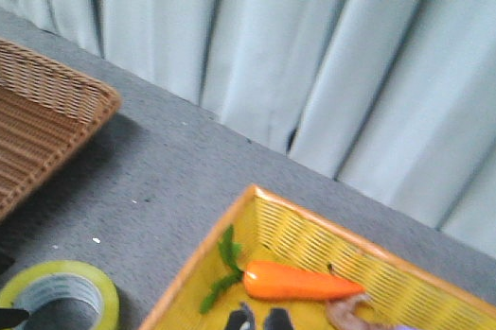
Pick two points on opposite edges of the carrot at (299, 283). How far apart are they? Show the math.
Actual size ~ 14.0 cm
Edge pixels: (243, 278), (365, 290)
Size in the image = sqrt((365 - 243)**2 + (290 - 278)**2) = 123 px
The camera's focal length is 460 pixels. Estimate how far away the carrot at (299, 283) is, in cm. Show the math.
Distance = focal length * actual size / size in the image = 460 * 14.0 / 123 = 52.4 cm
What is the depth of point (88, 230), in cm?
54.6
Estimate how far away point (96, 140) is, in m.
0.635
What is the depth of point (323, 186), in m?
0.670
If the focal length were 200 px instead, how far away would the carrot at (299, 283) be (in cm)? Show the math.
Distance = focal length * actual size / size in the image = 200 * 14.0 / 123 = 22.8 cm
